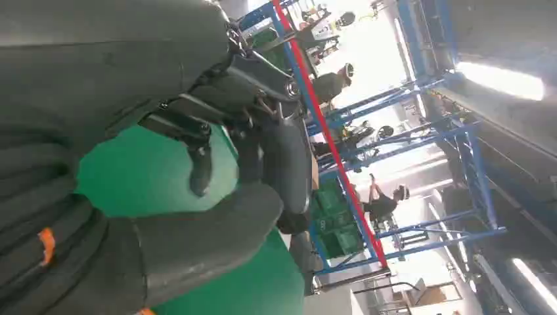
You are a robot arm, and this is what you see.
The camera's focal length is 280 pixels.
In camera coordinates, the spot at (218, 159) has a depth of 701mm.
